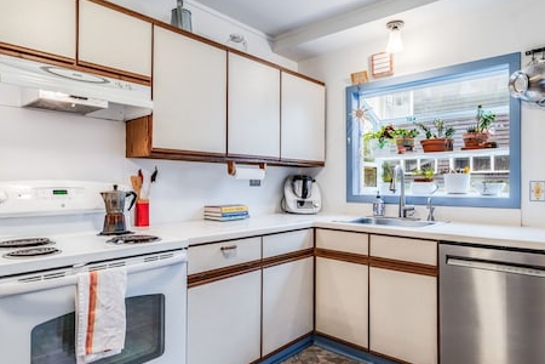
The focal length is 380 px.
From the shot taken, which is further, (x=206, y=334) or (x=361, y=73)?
(x=361, y=73)

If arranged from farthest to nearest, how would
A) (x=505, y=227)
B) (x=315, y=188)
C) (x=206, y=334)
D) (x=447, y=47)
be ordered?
(x=315, y=188)
(x=447, y=47)
(x=505, y=227)
(x=206, y=334)

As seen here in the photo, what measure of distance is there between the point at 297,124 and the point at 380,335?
1677 mm

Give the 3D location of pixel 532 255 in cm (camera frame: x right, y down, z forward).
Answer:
(123, 35, 175)

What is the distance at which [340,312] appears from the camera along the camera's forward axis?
2.50 meters

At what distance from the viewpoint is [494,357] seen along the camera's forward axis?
1851 mm

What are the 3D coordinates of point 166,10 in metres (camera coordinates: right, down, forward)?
(-0.70, -1.13, 2.59)

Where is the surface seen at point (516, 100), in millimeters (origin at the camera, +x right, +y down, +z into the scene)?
(1541, -512, 2391)

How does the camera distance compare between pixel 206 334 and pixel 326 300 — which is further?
pixel 326 300

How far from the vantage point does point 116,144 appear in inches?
88.7

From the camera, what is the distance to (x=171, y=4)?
8.59 ft

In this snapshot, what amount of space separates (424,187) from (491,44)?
1.03 metres

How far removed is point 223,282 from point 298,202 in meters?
1.31

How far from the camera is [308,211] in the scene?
3.17 metres

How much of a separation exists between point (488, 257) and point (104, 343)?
181cm

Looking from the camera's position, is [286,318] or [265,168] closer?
[286,318]

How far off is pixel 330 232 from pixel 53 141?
1731 millimetres

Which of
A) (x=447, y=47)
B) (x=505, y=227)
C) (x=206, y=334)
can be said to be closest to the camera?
(x=206, y=334)

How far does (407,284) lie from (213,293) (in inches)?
44.5

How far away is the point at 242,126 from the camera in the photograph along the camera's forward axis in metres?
2.61

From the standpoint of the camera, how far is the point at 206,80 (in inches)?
93.5

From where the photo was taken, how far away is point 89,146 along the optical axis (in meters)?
2.14

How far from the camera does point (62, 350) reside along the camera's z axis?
4.54ft
